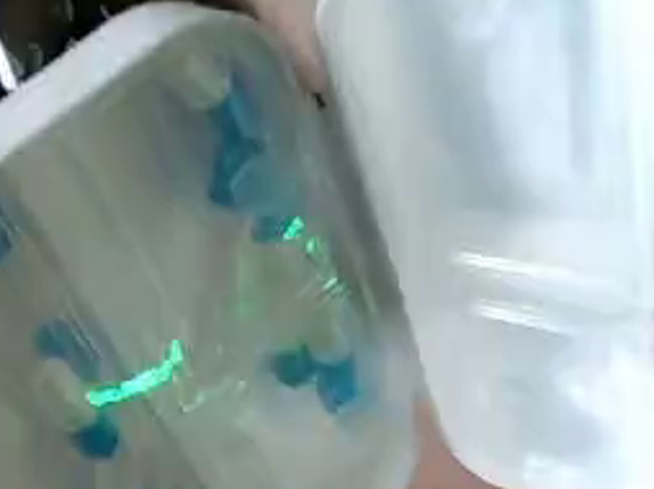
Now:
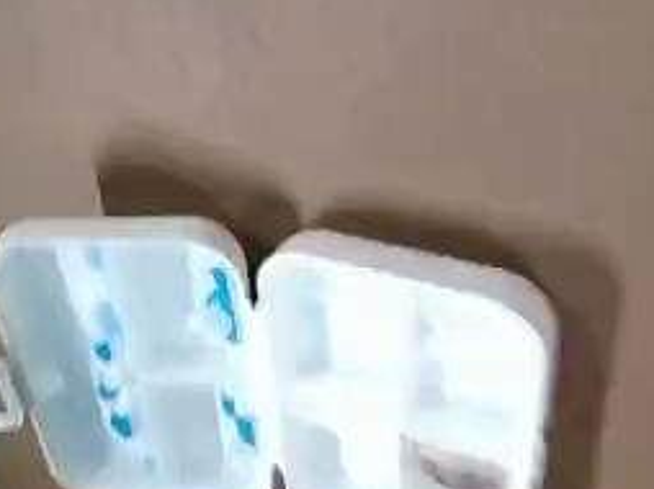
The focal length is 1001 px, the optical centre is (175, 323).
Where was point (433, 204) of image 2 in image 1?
out of view
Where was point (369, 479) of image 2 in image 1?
[600, 404]
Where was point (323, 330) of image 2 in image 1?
[481, 113]
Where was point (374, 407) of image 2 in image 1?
[600, 267]
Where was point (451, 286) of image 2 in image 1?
out of view
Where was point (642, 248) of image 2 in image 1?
out of view
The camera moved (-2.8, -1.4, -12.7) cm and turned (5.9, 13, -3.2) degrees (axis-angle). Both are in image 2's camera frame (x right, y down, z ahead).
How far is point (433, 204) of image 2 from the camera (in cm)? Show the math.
Match in image 1: out of view, so can't triangulate
Estimated depth ≈ 23.7 cm
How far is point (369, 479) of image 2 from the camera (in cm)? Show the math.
Match in image 1: (600, 404)
Lens distortion: small
Without the rotation = (600, 404) rotated by (-5.9, -13, 3.2) degrees = (348, 517)
Disparity in y = 517 − 479 = 38 px
Pixels from centre = 517 − 323 = 194 px
Depth = (focal length × move down − pixels from centre × move ahead) ÷ disparity = (1001 × (-1.4) − 194 × (-12.7)) ÷ 38 = (-1401.4 − (-2463.8)) ÷ 38 = 1062.4 ÷ 38 = 28.0 cm
